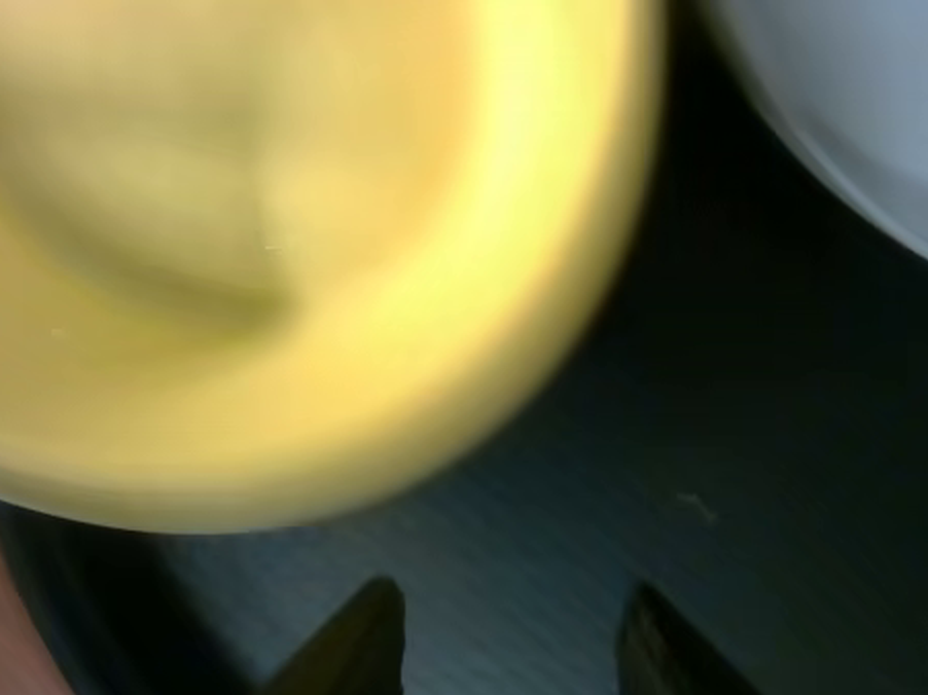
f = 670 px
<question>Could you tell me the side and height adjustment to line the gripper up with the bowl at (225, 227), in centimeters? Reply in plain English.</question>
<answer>In the plane normal to the approach direction, the tool must move to align with the bowl at (225, 227) by 5.8 centimetres to the left and 4.1 centimetres up.</answer>
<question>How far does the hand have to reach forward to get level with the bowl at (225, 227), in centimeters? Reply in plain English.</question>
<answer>The remaining forward travel before the fingers are even with the bowl at (225, 227) is 6.3 centimetres.</answer>
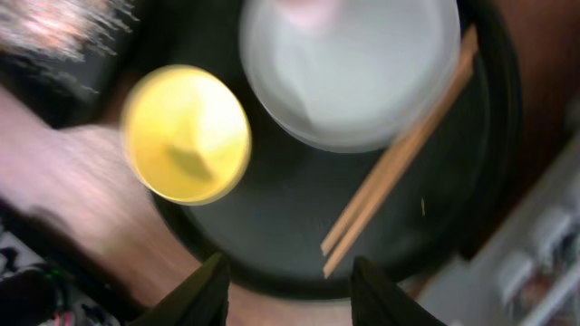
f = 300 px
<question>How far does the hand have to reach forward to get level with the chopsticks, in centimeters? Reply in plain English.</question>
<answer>The remaining forward travel before the fingers are even with the chopsticks is 18.7 centimetres.</answer>
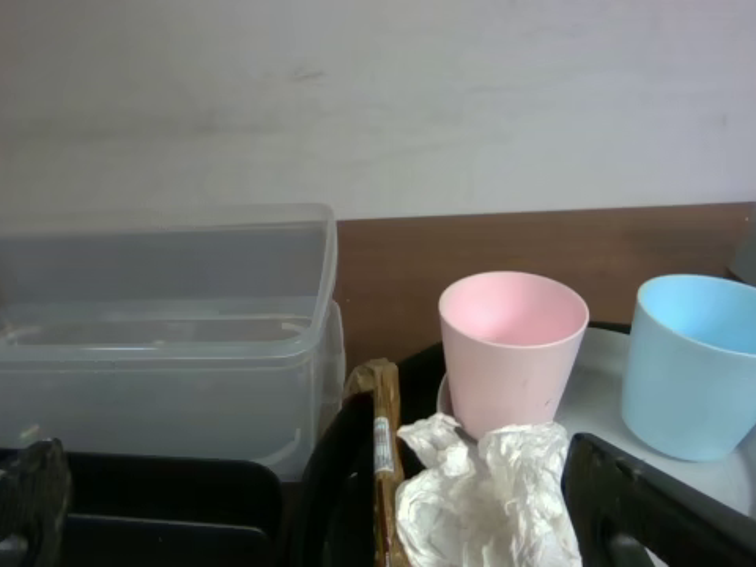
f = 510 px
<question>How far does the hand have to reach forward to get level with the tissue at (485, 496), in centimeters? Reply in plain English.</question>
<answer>The remaining forward travel before the fingers are even with the tissue at (485, 496) is 8.9 centimetres.</answer>
